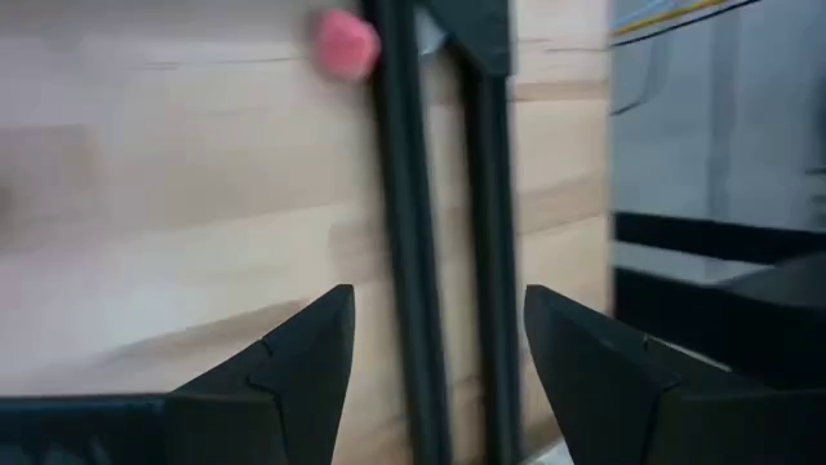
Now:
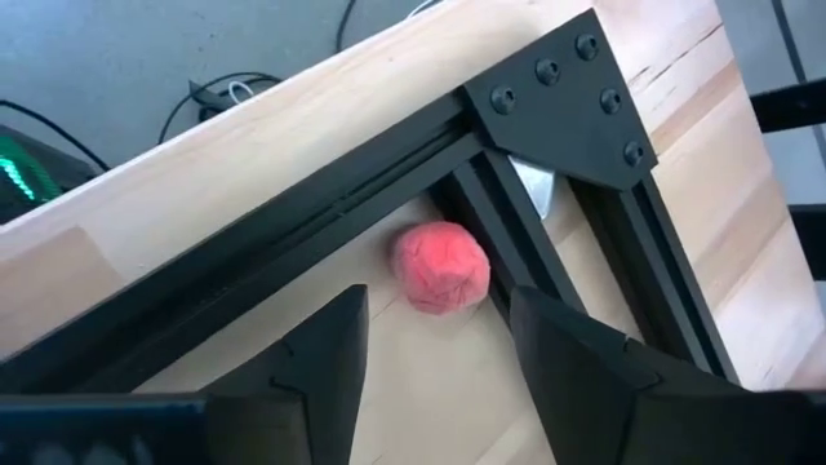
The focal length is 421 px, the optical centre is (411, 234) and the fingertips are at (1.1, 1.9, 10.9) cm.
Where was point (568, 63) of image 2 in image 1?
out of view
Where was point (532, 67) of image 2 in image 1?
out of view
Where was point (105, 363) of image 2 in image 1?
out of view
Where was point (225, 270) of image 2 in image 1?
out of view
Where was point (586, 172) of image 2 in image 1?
[468, 42]
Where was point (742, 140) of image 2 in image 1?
[590, 137]
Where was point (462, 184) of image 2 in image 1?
out of view
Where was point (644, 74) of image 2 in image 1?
[540, 43]
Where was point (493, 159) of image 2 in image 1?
out of view
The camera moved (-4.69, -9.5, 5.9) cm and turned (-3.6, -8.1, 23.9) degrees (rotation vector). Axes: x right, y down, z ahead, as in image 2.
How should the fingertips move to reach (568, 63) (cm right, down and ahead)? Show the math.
In image 1: out of view, so can't triangulate
Depth ≈ 13.7 cm
Right of the camera = (x - centre x) × depth / focal length = (568 - 411) × 13.7 / 421 = 5.1 cm
Down from the camera = (y - centre y) × depth / focal length = (63 - 234) × 13.7 / 421 = -5.6 cm
Offset = (right, down, depth) - fingertips = (5.1, -5.6, 13.7) - (1.1, 1.9, 10.9) = (4.0, -7.5, 2.8) cm
Between the fingers? no
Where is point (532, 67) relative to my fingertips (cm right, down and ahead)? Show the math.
In image 1: out of view, so can't triangulate
Depth ≈ 13.1 cm
Right of the camera = (x - centre x) × depth / focal length = (532 - 411) × 13.1 / 421 = 3.8 cm
Down from the camera = (y - centre y) × depth / focal length = (67 - 234) × 13.1 / 421 = -5.2 cm
Offset = (right, down, depth) - fingertips = (3.8, -5.2, 13.1) - (1.1, 1.9, 10.9) = (2.7, -7.1, 2.2) cm
Between the fingers? no
